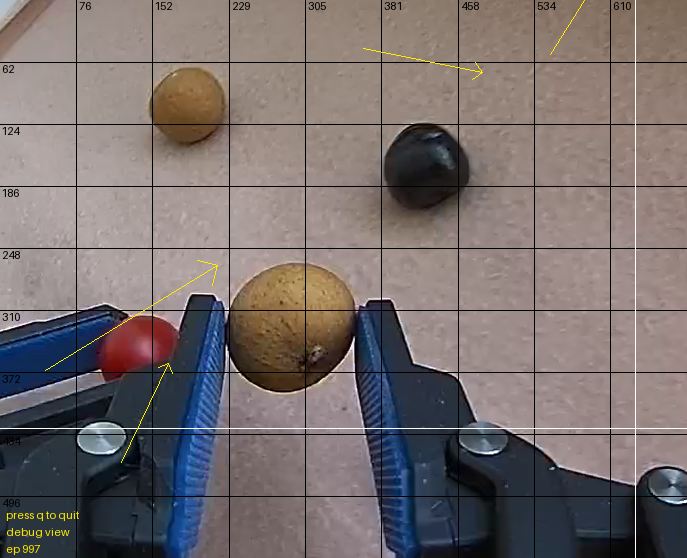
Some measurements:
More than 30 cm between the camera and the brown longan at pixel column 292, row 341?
no

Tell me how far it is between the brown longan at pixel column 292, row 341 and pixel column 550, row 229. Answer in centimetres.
around 8.7 cm

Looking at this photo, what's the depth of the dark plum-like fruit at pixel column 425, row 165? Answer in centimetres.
around 17.5 cm

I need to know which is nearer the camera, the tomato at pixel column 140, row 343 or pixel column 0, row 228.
the tomato at pixel column 140, row 343

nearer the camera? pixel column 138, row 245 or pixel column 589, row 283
pixel column 589, row 283

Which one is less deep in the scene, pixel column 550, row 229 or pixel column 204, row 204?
pixel column 550, row 229

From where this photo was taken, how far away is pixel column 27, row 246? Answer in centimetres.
around 23.3 cm

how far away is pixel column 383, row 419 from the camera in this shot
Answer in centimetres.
around 9.5 cm

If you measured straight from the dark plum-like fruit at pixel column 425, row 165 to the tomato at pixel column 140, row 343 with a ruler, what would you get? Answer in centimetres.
around 9.1 cm

